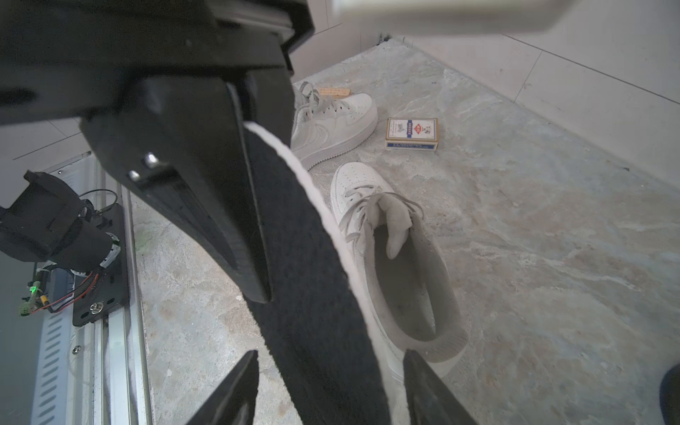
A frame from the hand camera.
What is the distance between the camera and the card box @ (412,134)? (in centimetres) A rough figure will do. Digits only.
43
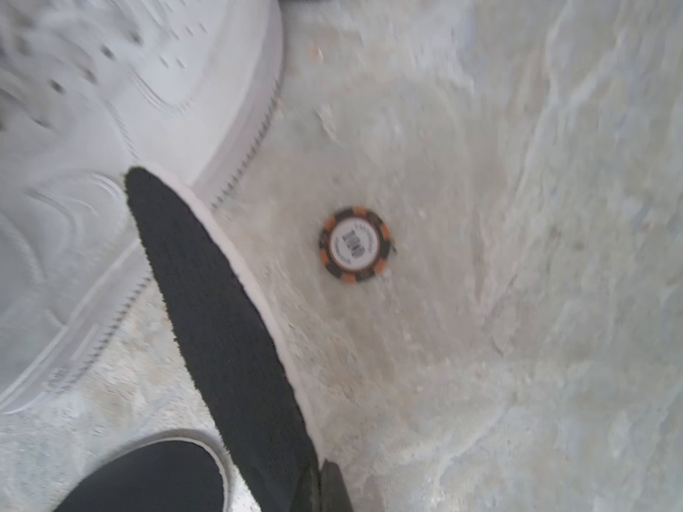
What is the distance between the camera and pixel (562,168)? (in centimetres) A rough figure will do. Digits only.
20
